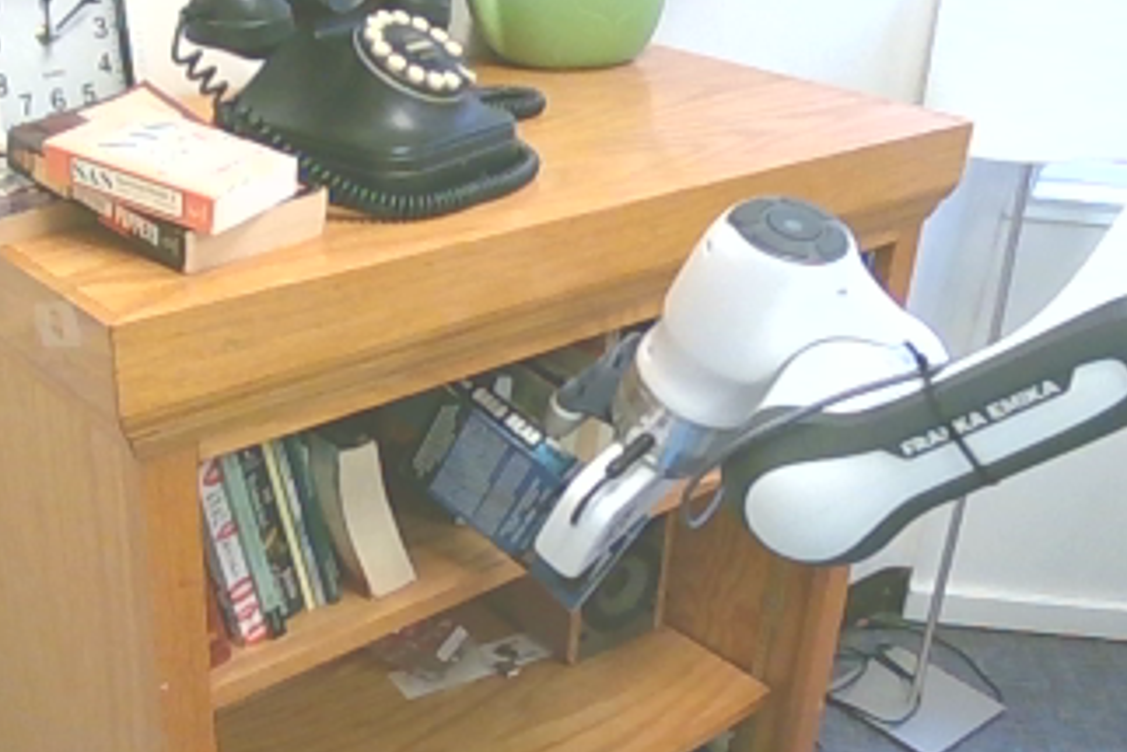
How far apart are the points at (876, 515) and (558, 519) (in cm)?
21.9
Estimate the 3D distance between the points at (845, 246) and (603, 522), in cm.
22.0
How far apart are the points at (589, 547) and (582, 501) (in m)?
0.040
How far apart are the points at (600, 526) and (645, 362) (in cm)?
10.7
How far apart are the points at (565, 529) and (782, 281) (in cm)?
21.3
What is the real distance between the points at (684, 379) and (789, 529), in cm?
13.3
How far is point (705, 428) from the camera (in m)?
0.858
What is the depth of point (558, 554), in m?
0.901
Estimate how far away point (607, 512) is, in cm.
86.7
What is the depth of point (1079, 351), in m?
0.650
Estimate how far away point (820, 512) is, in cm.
73.9
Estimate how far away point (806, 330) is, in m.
0.802
